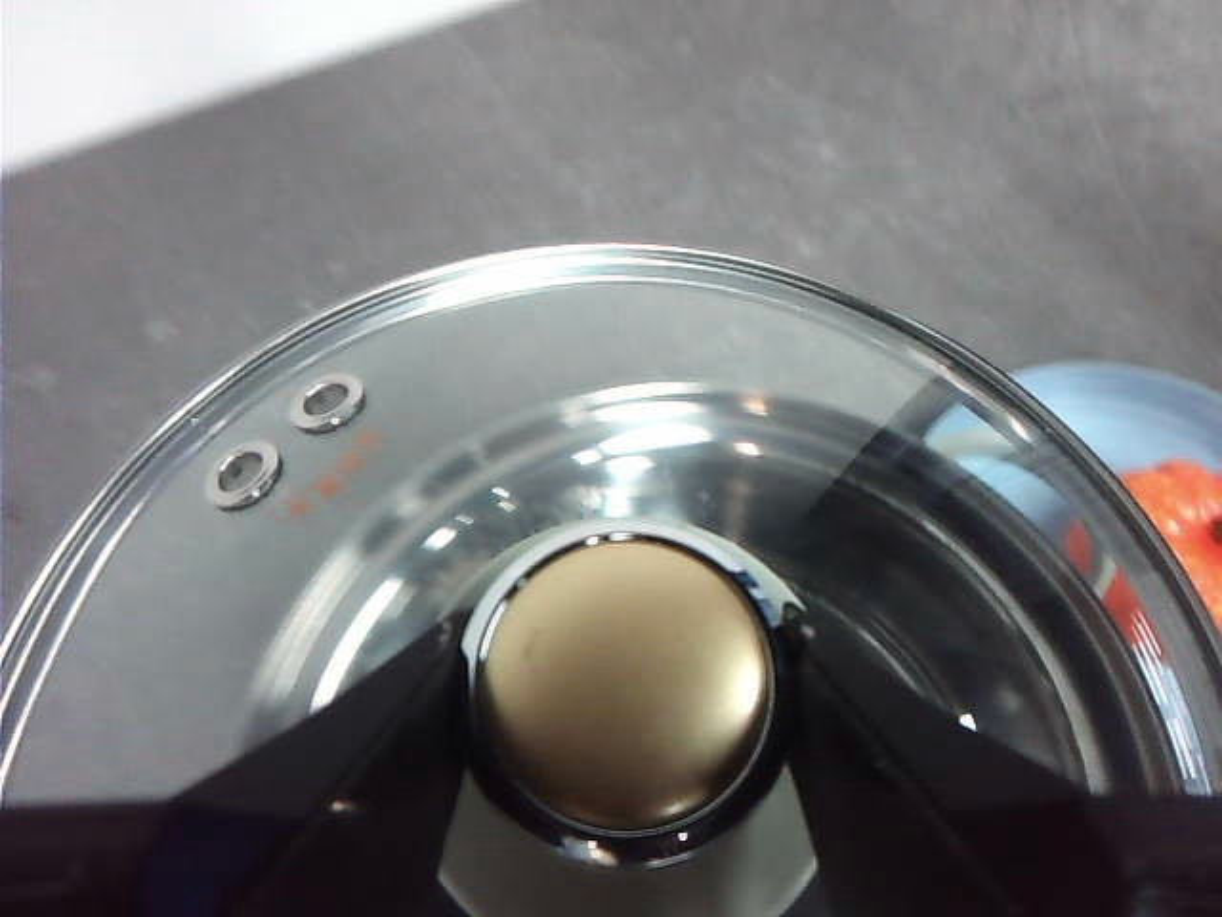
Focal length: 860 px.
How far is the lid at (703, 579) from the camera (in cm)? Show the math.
Real size: about 20.4 cm
Opposite edges: (39, 579), (1184, 579)
Size in pixels = 1184 - 39 = 1145 px
Depth = focal length * real size / size in pixels = 860 * 20.4 / 1145 = 15.3 cm
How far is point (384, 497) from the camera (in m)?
0.168
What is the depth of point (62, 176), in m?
0.585
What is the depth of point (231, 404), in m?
0.172
